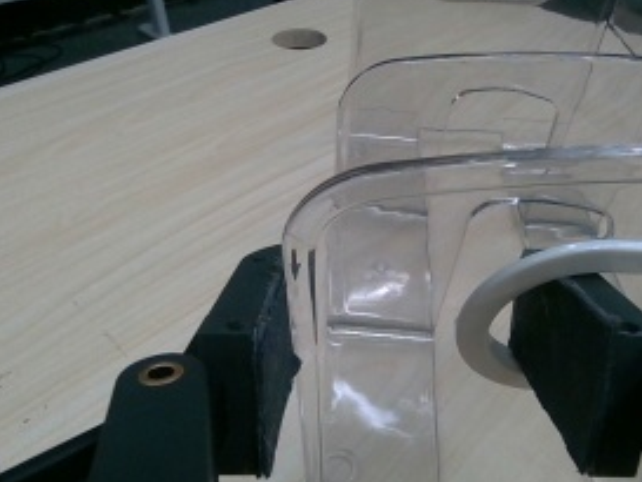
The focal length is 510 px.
* **the surface at (332, 67) depth from viewpoint (millimetres):** 427
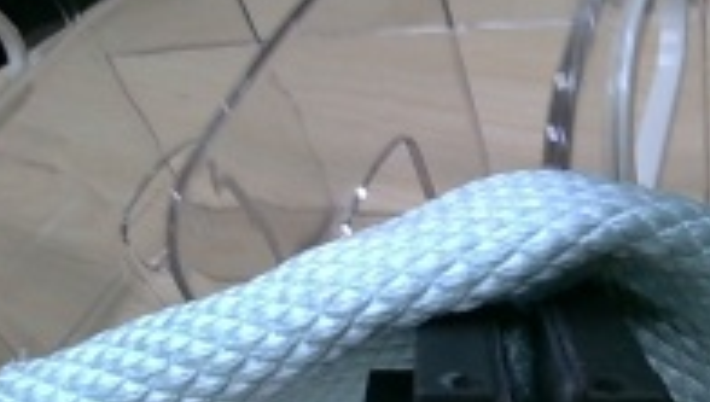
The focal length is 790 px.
* **the surface at (382, 345) depth from viewpoint (millimetres):** 90
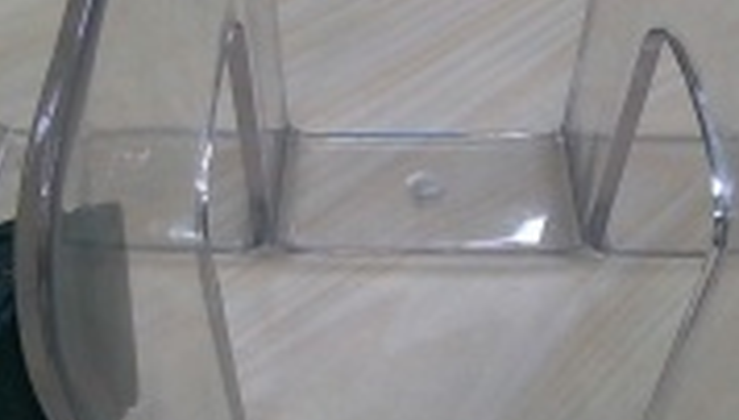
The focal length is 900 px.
* **the surface at (288, 93) depth from viewpoint (millimetres):** 265
